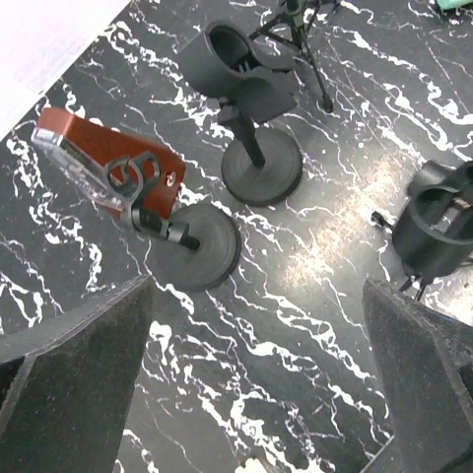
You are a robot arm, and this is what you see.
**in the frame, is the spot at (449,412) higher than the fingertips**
No.

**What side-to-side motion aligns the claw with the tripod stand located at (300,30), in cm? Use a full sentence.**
Measured left/right from the fingertips, the tripod stand located at (300,30) sits 4.7 centimeters right.

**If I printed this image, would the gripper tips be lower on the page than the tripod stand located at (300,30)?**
Yes.

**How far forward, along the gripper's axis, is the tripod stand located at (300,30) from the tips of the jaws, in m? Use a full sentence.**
Ignoring sideways offset, the tripod stand located at (300,30) is ahead of the fingertips along the gripper's pointing direction by 0.425 meters.

